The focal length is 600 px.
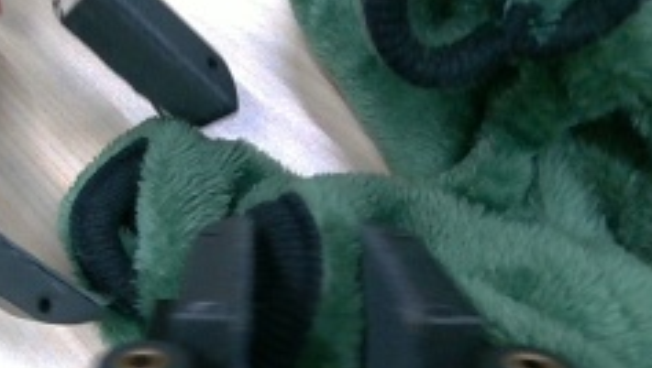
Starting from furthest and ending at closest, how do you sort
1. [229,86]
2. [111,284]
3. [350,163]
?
1. [350,163]
2. [229,86]
3. [111,284]

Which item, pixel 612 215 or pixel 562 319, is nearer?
pixel 562 319

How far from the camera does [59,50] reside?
0.167m

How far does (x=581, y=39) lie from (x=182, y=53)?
7.7 centimetres

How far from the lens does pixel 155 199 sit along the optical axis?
120 millimetres

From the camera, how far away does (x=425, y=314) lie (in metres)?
0.067

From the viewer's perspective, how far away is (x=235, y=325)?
0.064m

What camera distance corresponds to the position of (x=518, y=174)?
133 millimetres

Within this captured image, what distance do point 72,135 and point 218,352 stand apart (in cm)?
11.2

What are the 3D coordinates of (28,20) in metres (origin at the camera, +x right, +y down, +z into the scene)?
(-0.088, -0.049, 0.171)

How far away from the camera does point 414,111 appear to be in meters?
0.146

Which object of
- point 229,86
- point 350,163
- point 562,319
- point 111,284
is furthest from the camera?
point 350,163

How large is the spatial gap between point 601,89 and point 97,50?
0.348ft

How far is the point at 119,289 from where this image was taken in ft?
0.381

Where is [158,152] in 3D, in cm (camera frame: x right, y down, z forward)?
(-3.7, -0.7, 12.8)

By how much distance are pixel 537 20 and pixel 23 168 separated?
0.125 meters

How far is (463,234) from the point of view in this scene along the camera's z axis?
0.095 metres

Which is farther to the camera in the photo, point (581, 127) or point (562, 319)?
point (581, 127)

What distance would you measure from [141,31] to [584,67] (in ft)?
0.288

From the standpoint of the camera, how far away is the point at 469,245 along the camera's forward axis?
9.4 cm

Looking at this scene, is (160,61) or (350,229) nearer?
(350,229)

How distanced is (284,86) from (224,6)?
0.110 feet

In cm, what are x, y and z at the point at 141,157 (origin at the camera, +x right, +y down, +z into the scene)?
(-4.1, -0.6, 13.0)
